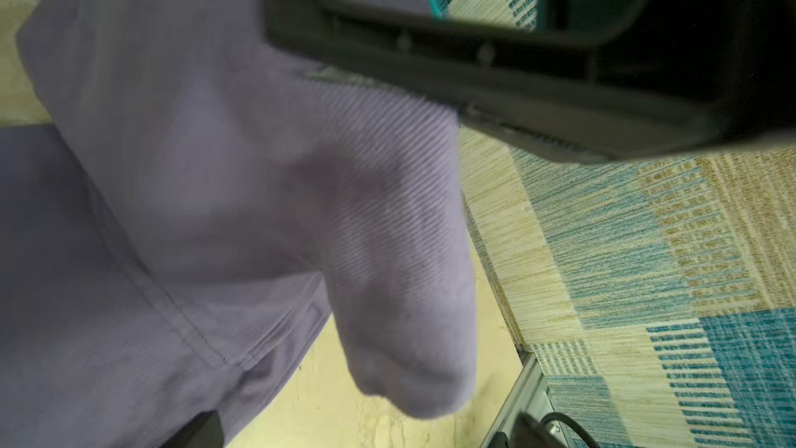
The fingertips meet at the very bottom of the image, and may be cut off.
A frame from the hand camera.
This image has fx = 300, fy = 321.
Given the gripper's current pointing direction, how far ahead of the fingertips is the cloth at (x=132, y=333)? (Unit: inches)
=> 4.2in
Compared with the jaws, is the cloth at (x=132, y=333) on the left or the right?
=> left
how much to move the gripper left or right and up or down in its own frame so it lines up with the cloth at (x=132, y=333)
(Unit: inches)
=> left: 6.4in; down: 2.0in
